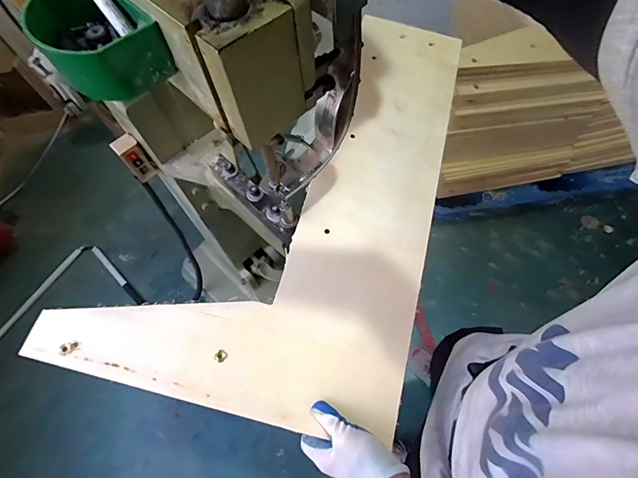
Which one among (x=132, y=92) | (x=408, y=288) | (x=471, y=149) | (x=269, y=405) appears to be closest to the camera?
(x=132, y=92)

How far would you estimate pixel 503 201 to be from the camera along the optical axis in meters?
1.548

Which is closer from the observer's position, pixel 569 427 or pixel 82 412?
pixel 569 427

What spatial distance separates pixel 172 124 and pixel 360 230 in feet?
1.532

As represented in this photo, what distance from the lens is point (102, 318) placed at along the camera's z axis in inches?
22.21

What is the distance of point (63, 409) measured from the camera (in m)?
1.333

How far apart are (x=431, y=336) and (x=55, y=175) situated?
174.9cm

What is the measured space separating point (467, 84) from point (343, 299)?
82.5cm

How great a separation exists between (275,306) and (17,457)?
1355 millimetres

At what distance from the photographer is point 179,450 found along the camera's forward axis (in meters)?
1.309

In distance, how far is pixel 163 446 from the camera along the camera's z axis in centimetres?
132.4

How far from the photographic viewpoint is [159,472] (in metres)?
1.296

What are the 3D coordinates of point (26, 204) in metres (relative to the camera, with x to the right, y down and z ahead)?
(-1.287, -0.155, 1.690)

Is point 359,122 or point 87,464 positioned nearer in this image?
point 359,122

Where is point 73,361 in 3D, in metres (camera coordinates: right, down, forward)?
(-0.346, 0.172, 0.541)

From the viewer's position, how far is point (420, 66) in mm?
727

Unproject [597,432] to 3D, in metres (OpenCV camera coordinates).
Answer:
(0.162, 0.112, 0.210)

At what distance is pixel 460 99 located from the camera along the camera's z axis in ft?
3.572

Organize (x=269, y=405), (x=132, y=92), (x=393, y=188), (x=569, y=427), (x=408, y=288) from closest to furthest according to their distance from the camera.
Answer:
(x=569, y=427) → (x=132, y=92) → (x=269, y=405) → (x=408, y=288) → (x=393, y=188)

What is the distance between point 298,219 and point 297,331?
0.602ft

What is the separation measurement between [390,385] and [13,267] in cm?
189.9

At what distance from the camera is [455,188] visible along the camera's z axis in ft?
4.922

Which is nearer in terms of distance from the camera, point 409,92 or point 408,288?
point 408,288
